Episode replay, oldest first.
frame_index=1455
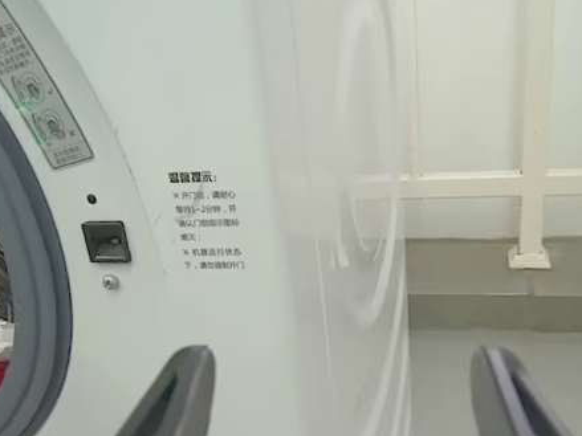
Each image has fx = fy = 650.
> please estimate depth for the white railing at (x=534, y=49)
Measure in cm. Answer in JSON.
{"result_cm": 105.5}
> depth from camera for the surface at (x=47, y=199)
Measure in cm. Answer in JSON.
{"result_cm": 32.8}
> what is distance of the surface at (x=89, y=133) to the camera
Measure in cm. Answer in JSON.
{"result_cm": 30.7}
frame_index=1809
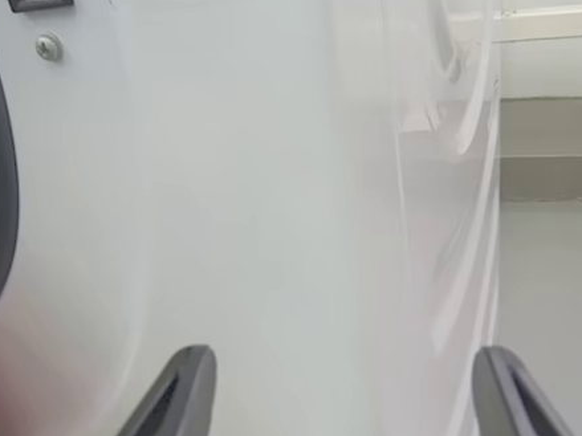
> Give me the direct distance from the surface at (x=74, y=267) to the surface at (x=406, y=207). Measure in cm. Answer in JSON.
{"result_cm": 13.3}
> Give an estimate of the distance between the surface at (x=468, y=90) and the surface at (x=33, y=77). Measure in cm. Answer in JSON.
{"result_cm": 26.7}
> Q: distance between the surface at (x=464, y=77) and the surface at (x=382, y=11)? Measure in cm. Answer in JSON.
{"result_cm": 18.9}
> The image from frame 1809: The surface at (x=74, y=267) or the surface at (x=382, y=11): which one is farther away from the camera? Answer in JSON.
{"result": "surface at (x=74, y=267)"}
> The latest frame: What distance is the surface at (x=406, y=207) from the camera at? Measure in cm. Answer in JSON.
{"result_cm": 24.8}
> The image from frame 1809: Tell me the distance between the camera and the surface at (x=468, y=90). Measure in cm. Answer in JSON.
{"result_cm": 40.8}
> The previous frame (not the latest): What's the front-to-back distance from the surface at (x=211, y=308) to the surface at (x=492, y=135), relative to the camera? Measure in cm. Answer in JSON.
{"result_cm": 86.3}
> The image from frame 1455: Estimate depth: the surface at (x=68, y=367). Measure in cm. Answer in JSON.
{"result_cm": 36.0}
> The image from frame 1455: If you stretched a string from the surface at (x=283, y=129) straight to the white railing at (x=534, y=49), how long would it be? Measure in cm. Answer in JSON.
{"result_cm": 89.3}
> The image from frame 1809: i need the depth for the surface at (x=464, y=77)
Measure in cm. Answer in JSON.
{"result_cm": 38.4}
